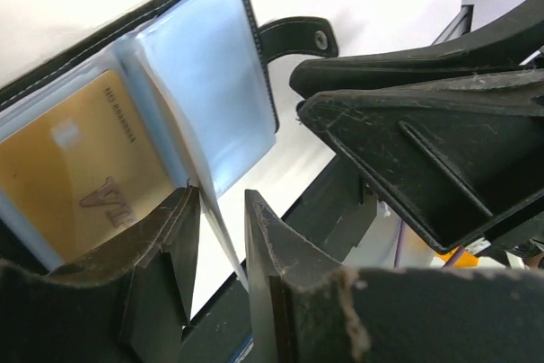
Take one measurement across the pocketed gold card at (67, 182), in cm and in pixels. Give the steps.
True size: about 5.4 cm
Edge pixels: (21, 213), (145, 130)
Size in the image = sqrt((145 - 21)^2 + (213 - 130)^2) = 149 px
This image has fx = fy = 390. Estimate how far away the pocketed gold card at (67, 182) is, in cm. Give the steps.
Distance from the camera = focal length * true size / size in the image = 390 * 5.4 / 149 = 14.1 cm
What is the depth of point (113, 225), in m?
0.158
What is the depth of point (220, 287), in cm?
24.5
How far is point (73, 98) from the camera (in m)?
0.135
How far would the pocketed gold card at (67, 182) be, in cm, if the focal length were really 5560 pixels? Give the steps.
Distance from the camera = focal length * true size / size in the image = 5560 * 5.4 / 149 = 201.5 cm
